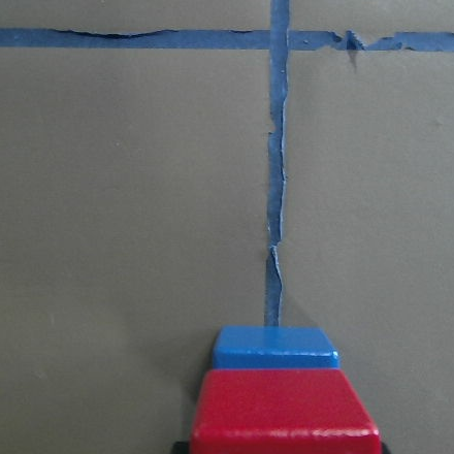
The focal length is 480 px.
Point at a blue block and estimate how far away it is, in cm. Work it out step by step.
Position in the image: (276, 348)
Edges: (214, 347), (333, 347)
Apparent span = 333 − 214 = 119 px
Physical span ≈ 4.9 cm
Depth = focal length × physical span / apparent span = 480 × 4.9 / 119 = 19.8 cm
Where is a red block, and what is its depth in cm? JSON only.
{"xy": [285, 411], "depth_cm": 14.5}
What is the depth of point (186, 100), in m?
0.243
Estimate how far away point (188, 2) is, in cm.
24.5
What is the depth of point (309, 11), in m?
0.244
